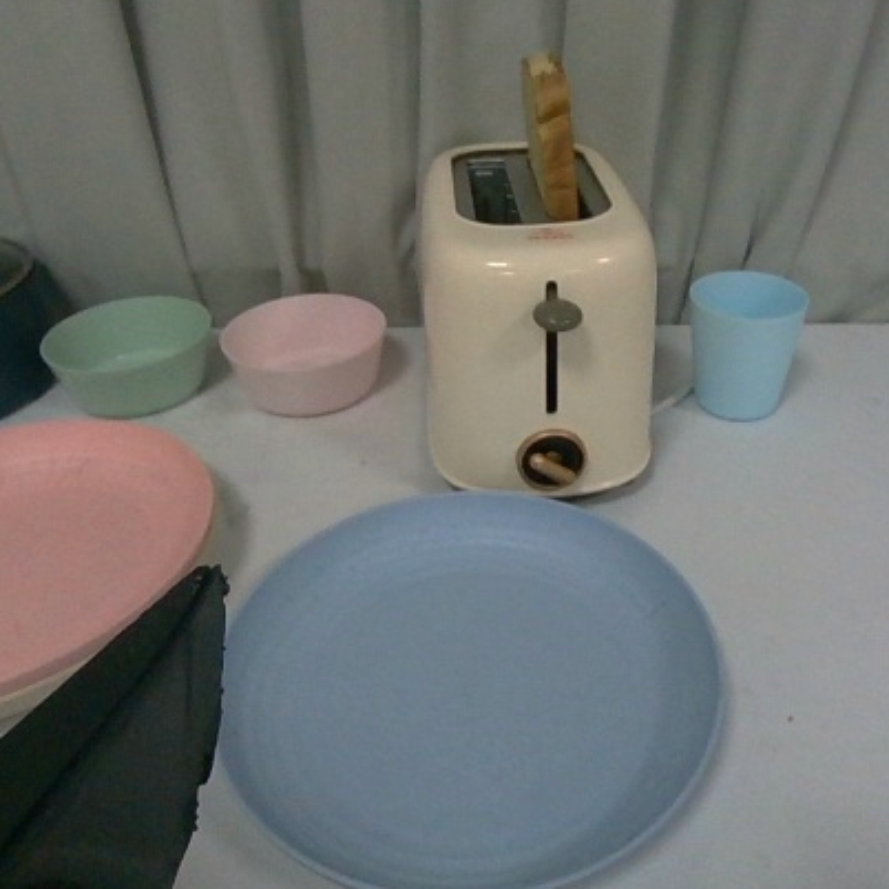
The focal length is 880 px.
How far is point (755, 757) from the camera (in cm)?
37.8
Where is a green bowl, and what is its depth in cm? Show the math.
Pixel: (147, 368)
Edge pixels: (43, 357), (206, 357)
Span in the image = 206 - 43 = 163 px
Real span ≈ 11.4 cm
Distance from the camera = focal length × real span / span in the image = 880 × 11.4 / 163 = 61.5 cm
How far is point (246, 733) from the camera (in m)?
0.376
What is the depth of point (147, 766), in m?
0.084
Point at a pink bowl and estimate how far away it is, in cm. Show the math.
Pixel: (297, 335)
Edge pixels: (226, 354), (381, 354)
Span in the image = 381 - 226 = 155 px
Real span ≈ 11.3 cm
Distance from the camera = focal length × real span / span in the image = 880 × 11.3 / 155 = 64.2 cm
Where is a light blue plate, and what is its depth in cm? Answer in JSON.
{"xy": [474, 693], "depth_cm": 40.2}
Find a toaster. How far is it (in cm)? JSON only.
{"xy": [538, 306], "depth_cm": 44.9}
